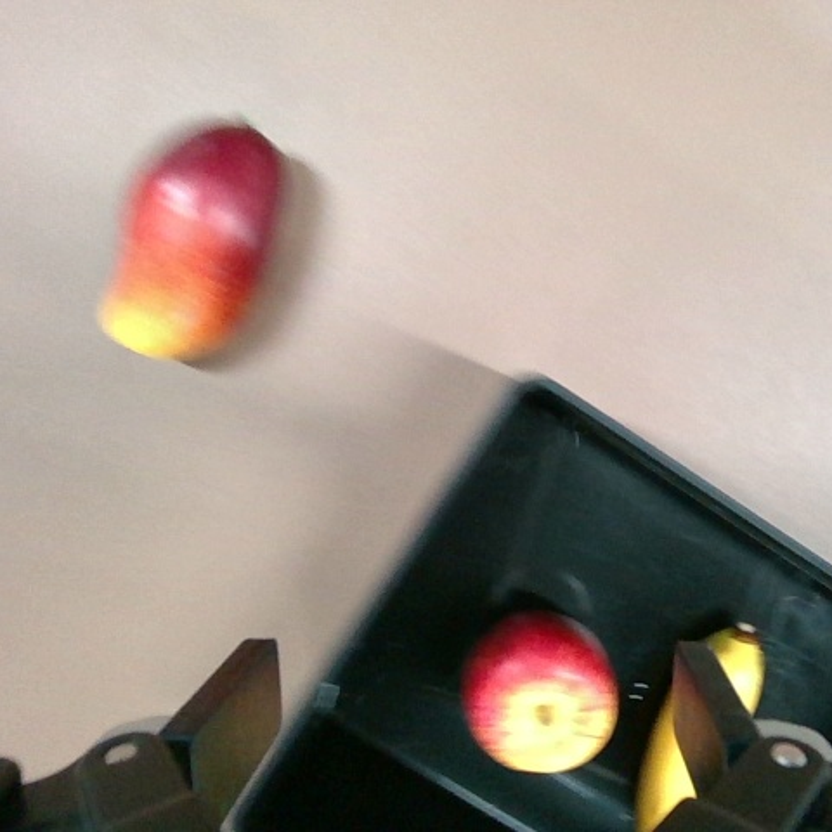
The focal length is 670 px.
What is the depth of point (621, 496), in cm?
36.3
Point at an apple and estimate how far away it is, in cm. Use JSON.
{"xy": [538, 676], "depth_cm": 30.6}
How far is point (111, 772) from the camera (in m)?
0.100
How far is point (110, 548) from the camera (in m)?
0.370
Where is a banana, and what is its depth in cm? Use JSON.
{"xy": [664, 784], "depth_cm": 33.0}
